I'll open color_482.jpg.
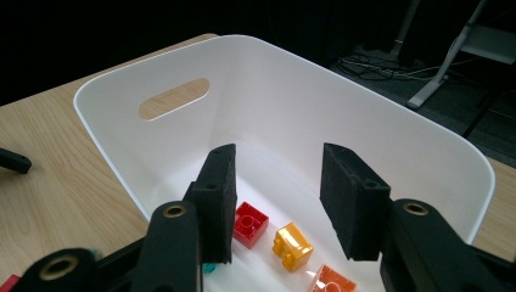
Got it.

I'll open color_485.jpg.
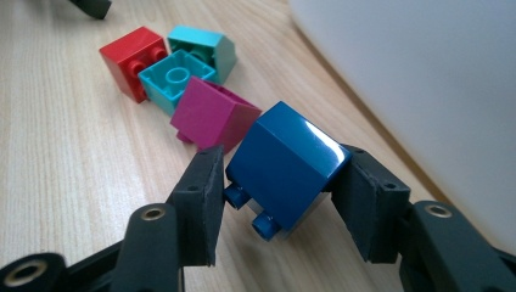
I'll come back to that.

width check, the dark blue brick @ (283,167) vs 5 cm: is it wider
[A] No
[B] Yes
[A] No
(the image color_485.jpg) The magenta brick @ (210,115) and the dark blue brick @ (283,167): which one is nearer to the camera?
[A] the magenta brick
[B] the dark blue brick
[B] the dark blue brick
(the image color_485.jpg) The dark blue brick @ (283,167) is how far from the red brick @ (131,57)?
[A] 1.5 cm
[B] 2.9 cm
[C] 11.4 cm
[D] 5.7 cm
[C] 11.4 cm
